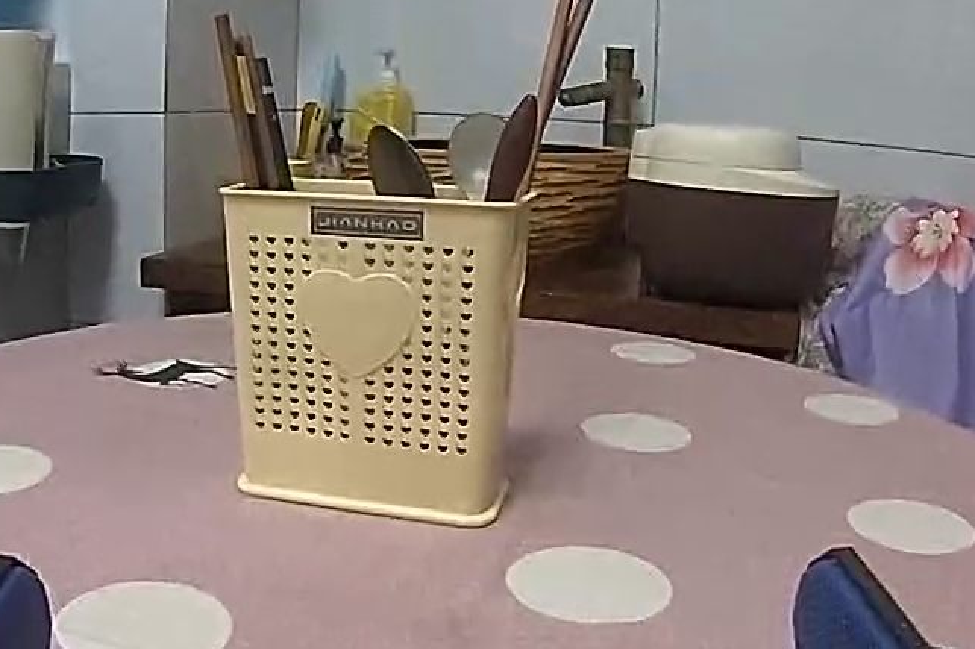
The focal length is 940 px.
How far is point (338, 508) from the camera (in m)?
0.450
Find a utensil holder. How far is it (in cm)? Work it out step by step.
Position in the image: (372, 311)
Opposite edges: (234, 338), (509, 363)
Span in the image = √((509 - 234)² + (363 - 338)²) = 276 px
Actual span ≈ 13.3 cm
Distance = focal length × actual span / span in the image = 940 × 13.3 / 276 = 45.3 cm
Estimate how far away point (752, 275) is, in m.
0.926
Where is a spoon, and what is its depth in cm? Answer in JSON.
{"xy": [464, 140], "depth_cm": 46.1}
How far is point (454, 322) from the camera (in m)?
0.417
